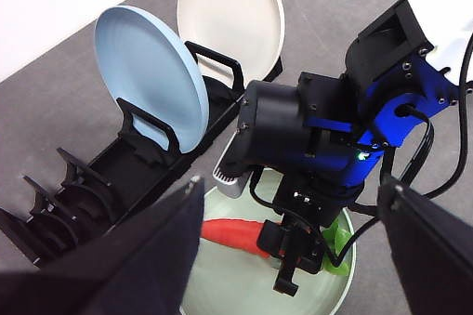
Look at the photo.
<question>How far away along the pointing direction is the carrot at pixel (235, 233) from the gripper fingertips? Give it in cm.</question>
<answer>approx. 23.6 centimetres</answer>
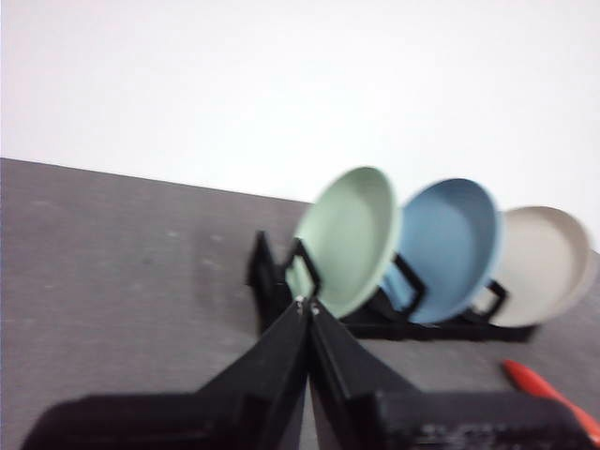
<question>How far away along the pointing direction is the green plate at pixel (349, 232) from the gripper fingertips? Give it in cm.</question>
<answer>approx. 38.9 centimetres</answer>
